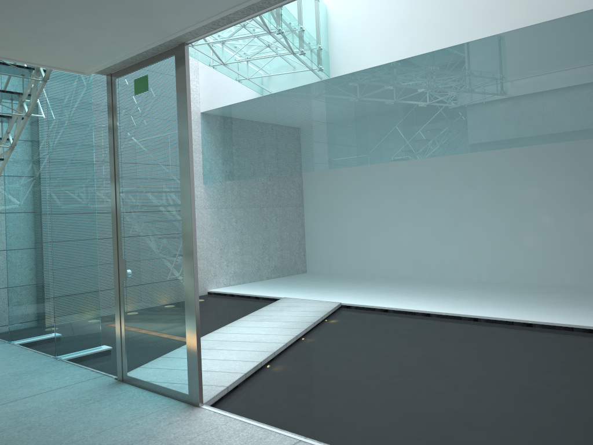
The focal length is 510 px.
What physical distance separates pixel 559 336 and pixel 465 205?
10.9ft

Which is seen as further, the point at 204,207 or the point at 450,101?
the point at 204,207

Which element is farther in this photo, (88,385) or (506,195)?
(506,195)

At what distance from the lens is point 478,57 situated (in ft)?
16.1

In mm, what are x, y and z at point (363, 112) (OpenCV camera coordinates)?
(753, -1036, 5782)

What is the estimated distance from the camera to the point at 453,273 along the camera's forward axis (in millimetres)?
7512

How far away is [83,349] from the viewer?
12.3 feet

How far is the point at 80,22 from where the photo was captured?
96.3 inches

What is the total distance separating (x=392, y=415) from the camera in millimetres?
2767

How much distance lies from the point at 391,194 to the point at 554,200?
7.87 feet

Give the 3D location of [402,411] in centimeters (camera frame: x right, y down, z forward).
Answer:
(58, 113, 281)

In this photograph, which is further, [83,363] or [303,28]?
[303,28]

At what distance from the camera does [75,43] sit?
2.71 m

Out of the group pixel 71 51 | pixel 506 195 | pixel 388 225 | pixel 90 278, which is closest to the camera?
pixel 71 51

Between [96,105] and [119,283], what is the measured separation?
1246mm

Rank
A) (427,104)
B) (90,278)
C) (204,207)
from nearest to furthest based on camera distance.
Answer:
(90,278)
(427,104)
(204,207)

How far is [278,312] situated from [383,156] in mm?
2047

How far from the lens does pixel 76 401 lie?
304cm

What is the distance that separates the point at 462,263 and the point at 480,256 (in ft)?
0.93

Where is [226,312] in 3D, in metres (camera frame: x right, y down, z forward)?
(-0.83, 1.27, 6.08)

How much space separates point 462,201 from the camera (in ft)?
24.3

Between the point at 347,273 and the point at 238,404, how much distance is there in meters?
5.85

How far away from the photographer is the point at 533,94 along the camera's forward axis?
4596 mm
